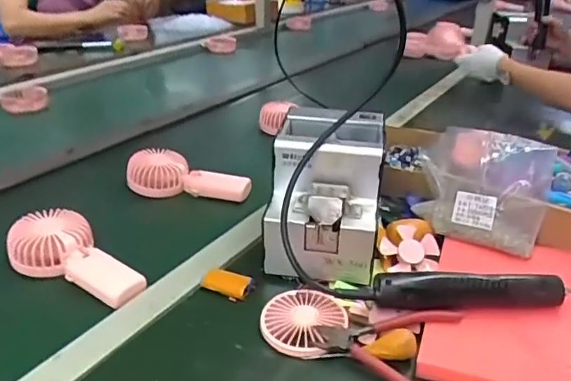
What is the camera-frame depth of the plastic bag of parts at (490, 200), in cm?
66.1
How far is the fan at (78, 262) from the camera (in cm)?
57.4
